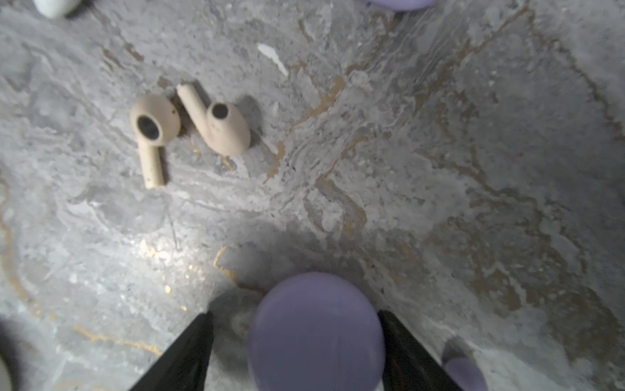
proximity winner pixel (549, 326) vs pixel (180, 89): pixel (180, 89)
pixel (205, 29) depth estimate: 0.084m
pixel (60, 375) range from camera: 0.091m
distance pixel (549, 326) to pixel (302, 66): 0.146m
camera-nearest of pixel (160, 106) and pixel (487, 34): pixel (160, 106)
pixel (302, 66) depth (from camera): 0.089m
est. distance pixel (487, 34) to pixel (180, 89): 0.117m
